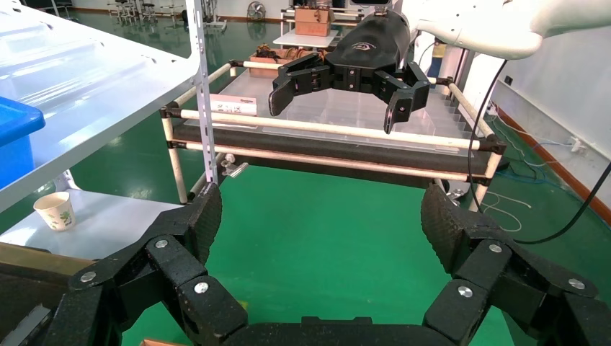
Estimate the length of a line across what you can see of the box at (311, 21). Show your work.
Actual size: about 33.3 cm
Opposite edges: (296, 21), (330, 23)
Size in pixels = sqrt((330 - 296)^2 + (23 - 21)^2) = 34 px
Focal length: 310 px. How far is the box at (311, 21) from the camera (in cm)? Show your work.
Distance = focal length * actual size / size in pixels = 310 * 33.3 / 34 = 303.6 cm
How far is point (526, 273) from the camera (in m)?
0.101
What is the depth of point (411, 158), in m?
0.992
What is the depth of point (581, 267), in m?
1.726
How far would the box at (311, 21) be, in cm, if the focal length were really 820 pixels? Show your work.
Distance = focal length * actual size / size in pixels = 820 * 33.3 / 34 = 803.1 cm
